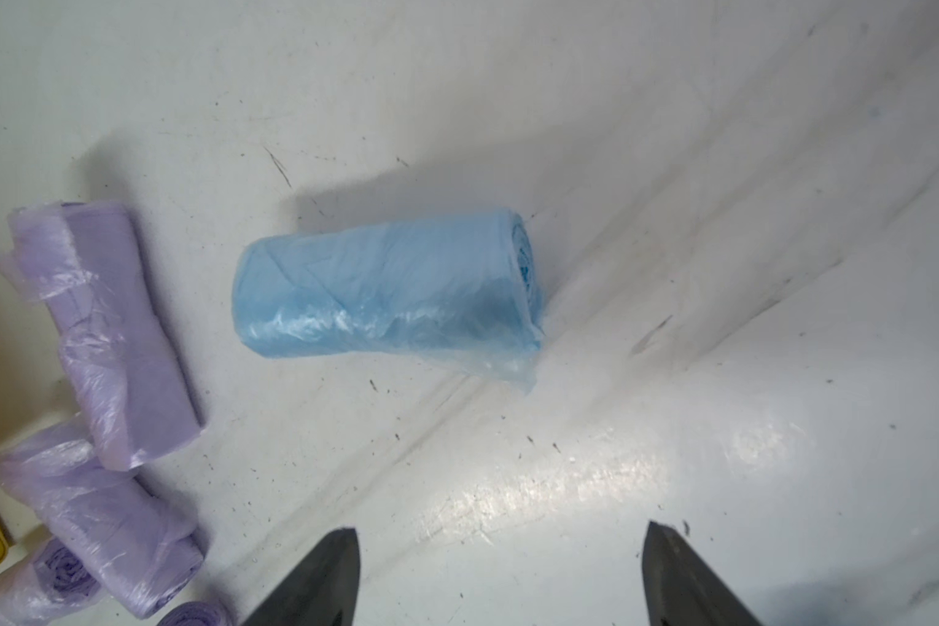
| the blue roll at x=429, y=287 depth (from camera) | 11 cm. |
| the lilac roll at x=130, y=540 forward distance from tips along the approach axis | 6 cm. |
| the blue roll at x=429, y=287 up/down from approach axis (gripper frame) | 4 cm up. |
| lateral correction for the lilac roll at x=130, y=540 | Left. |
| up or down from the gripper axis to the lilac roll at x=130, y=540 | Down. |
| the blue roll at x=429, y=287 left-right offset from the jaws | 2 cm to the left. |
